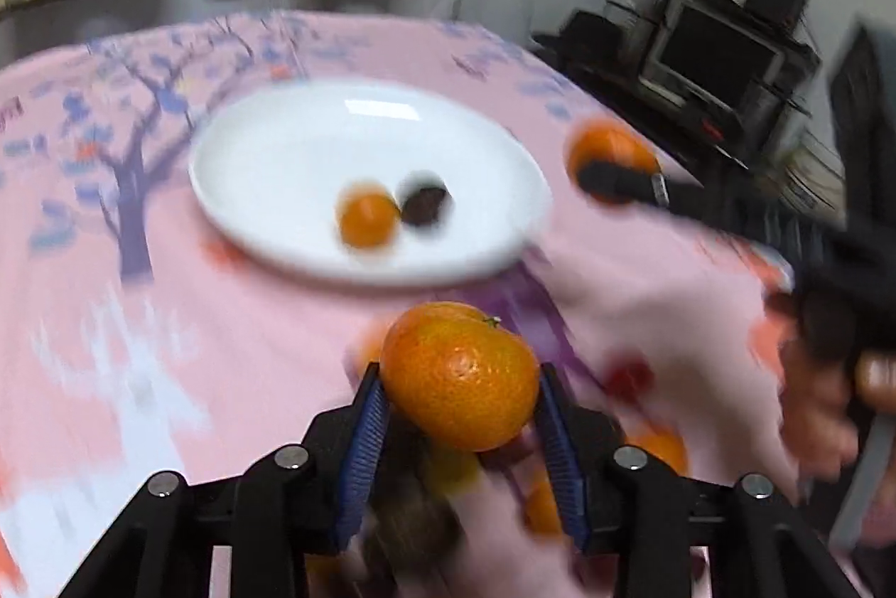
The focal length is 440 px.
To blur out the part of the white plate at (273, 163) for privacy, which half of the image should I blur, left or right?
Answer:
Left
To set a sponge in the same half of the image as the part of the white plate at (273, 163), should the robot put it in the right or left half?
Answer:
Left
